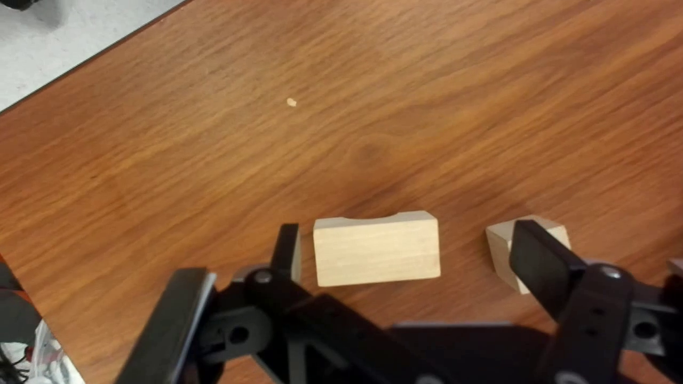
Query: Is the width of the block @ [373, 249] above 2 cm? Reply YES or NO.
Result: YES
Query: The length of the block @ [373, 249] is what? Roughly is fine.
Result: around 6 cm
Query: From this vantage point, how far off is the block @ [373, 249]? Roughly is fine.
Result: Maybe 19 cm.
